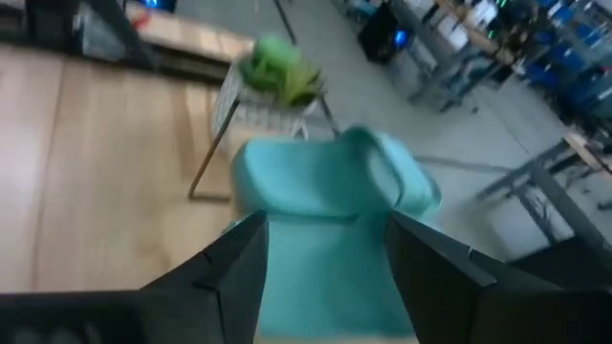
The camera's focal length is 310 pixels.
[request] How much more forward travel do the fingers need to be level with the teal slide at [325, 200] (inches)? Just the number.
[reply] 5.9
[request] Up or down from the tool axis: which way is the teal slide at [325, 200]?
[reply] down
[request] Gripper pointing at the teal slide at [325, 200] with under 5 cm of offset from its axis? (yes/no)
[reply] No.
